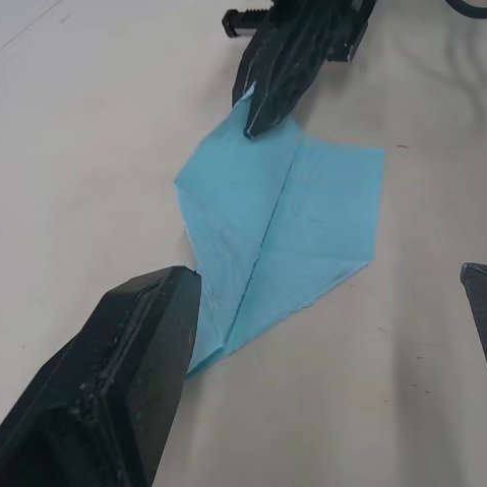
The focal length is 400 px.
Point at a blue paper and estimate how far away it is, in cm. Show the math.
Location: (280, 207)
Endpoints: (189, 238), (375, 225)
Apparent size = sqrt((375 - 189)^2 + (238 - 225)^2) = 186 px
True size: about 7.8 cm
Depth = focal length * true size / apparent size = 400 * 7.8 / 186 = 16.8 cm
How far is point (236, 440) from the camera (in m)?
0.129
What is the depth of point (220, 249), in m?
0.158
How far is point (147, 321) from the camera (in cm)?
6.8
